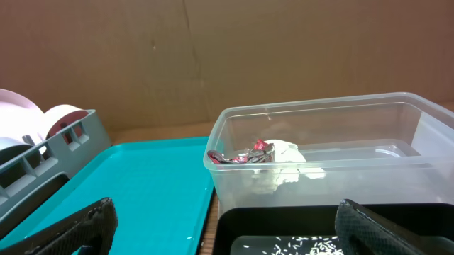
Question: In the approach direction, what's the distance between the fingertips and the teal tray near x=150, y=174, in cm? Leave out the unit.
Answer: 30.1

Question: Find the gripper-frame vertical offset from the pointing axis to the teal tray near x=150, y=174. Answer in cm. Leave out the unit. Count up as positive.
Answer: -20.4

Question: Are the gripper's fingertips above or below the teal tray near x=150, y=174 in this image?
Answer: below

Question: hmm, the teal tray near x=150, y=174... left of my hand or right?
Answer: left

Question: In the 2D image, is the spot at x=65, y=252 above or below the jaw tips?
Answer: below

